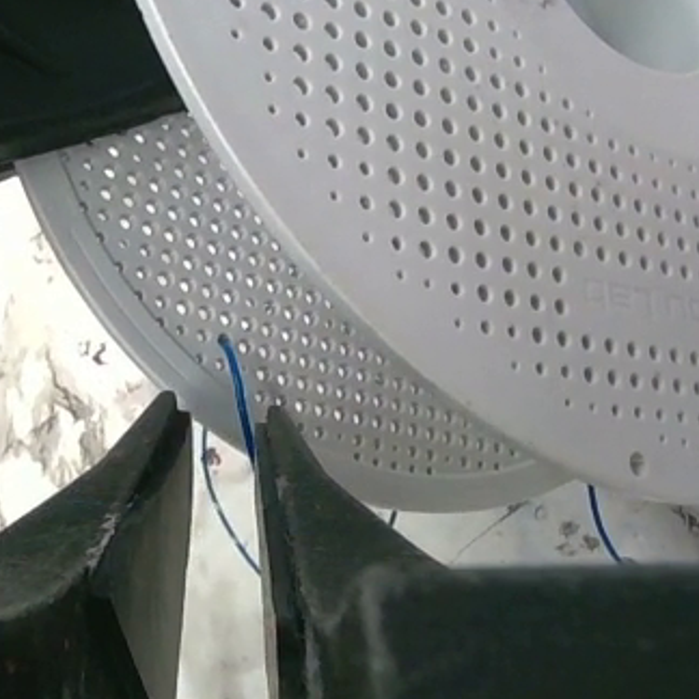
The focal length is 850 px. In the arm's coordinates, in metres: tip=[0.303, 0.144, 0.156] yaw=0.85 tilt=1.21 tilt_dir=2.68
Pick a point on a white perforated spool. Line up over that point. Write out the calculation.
White perforated spool: at (661, 268)
Going straight down, the gripper lands at: (242, 431)
Offset right in the image ≈ 0.071 m
Offset up in the image ≈ 0.019 m
Image right, in the arm's axes = (cos(yaw), sin(yaw)) = (cos(0.85), sin(0.85)) = (0.660, 0.751)
Image up, in the arm's axes = (-sin(yaw), cos(yaw)) = (-0.751, 0.660)
Move = offset right × image right + offset up × image up = 0.071 × (0.660, 0.751) + 0.019 × (-0.751, 0.660) = (0.033, 0.066) m
New position = tip + move = (0.303, 0.144) + (0.033, 0.066) = (0.336, 0.210) m
Distance to move = √(0.033² + 0.066²) = 0.074 m
Already lined up (within 0.02 m)? 0.074 ≥ 0.02, so no
